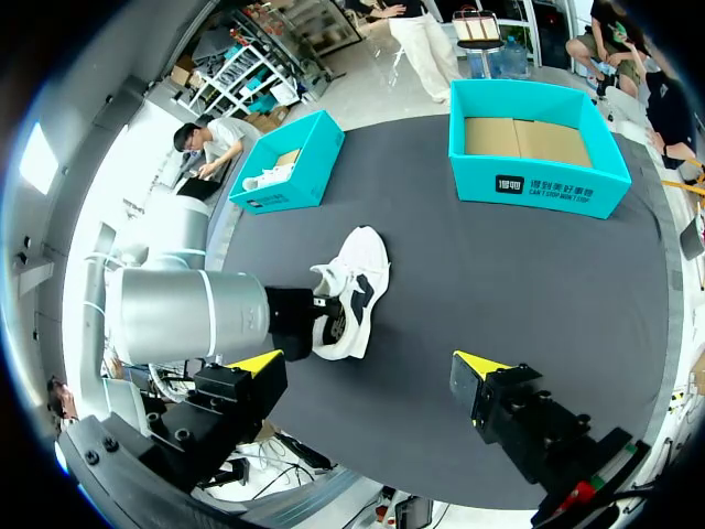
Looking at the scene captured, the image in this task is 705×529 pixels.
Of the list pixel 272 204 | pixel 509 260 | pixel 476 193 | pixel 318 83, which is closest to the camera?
pixel 509 260

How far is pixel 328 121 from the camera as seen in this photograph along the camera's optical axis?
24.68 inches

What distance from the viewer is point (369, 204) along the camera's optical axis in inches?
22.58

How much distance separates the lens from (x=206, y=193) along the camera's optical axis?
48.33 inches

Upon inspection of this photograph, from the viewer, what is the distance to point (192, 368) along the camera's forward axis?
1.35 metres

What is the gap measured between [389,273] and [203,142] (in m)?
1.80

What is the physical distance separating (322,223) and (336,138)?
31.1 centimetres

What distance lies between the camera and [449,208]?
18.56 inches

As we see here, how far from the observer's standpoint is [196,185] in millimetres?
1092

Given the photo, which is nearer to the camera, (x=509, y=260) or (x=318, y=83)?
(x=509, y=260)

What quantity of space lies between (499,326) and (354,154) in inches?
24.46

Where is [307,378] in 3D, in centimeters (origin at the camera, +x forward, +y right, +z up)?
(51.0, -15.2, -26.3)

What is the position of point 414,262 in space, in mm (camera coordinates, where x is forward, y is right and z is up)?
(475, 93, 17)

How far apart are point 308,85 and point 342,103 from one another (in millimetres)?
789

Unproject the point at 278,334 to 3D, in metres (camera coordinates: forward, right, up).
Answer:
(0.288, -0.124, -0.086)

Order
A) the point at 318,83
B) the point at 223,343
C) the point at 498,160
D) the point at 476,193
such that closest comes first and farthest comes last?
the point at 223,343, the point at 498,160, the point at 476,193, the point at 318,83

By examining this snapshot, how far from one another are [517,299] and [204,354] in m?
0.48

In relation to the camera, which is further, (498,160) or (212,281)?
(498,160)

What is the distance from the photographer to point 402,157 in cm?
57.3

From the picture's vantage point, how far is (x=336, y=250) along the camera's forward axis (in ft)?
1.90

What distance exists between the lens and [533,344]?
1.067ft

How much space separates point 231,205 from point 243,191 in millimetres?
303

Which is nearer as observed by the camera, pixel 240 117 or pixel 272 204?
pixel 272 204
